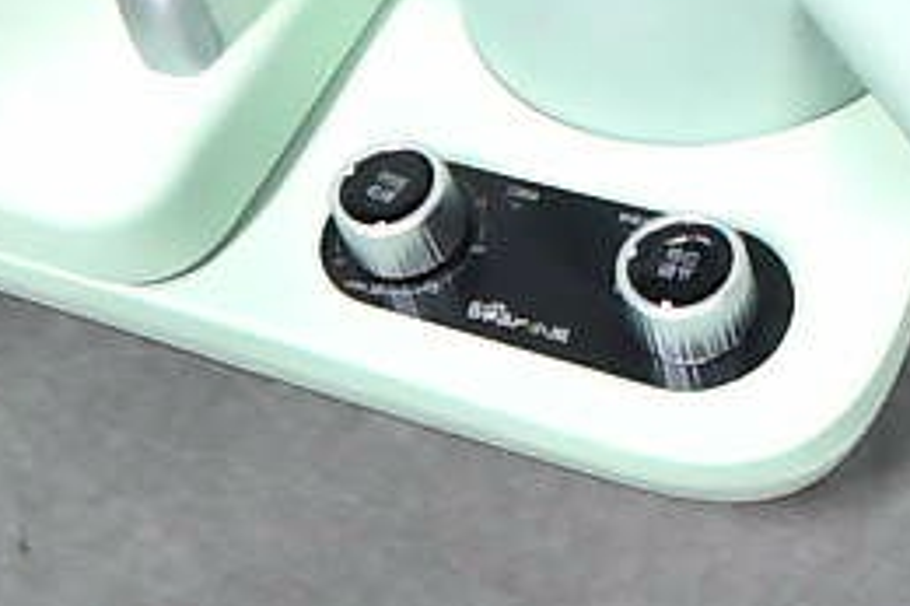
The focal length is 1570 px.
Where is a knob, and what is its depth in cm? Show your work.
Location: (400, 204)
Edge pixels: (371, 153), (429, 269)
Span in the image = √((429 − 371)² + (269 − 153)²) = 130 px
True span ≈ 3.6 cm
Depth = focal length × true span ÷ span in the image = 1570 × 3.6 ÷ 130 = 43.5 cm
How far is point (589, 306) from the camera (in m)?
0.403
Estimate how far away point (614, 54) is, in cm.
40.0
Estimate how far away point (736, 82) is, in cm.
40.4
